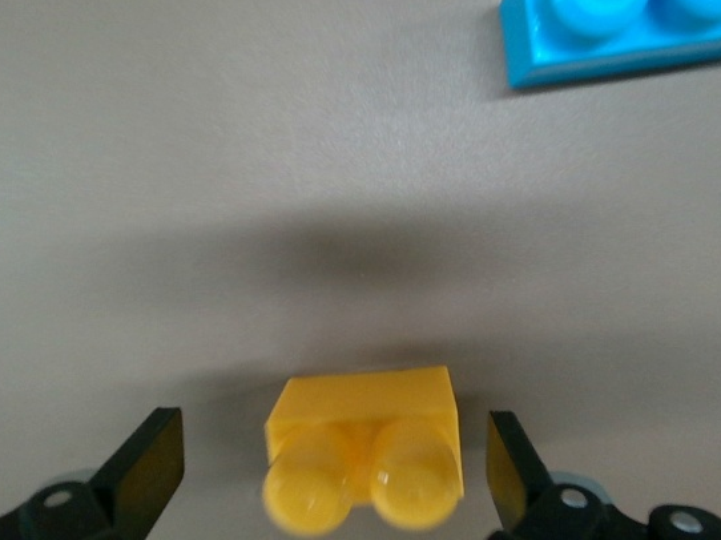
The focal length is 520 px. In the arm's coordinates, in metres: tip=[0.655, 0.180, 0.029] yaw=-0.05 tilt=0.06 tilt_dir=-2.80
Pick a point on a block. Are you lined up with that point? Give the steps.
Block: pixel (367, 447)
Going straight down, the gripper lands at: (337, 421)
Offset right in the picture ≈ 0.009 m
Offset up in the picture ≈ -0.008 m
Picture right, in the arm's axes = (cos(yaw), sin(yaw)) = (cos(-0.05), sin(-0.05)) = (0.999, -0.050)
Picture up, in the arm's axes = (-sin(yaw), cos(yaw)) = (0.050, 0.999)
Move = offset right · picture right + offset up · picture up = 0.009 · (0.999, -0.050) + (-0.008) · (0.050, 0.999) = (0.009, -0.008) m
Goal = tip + move = (0.655, 0.180) + (0.009, -0.008) = (0.664, 0.172) m
Distance to move = √(0.009² + (-0.008)²) = 0.012 m
Lined up (within 0.02 m)? 0.012 < 0.02, so yes
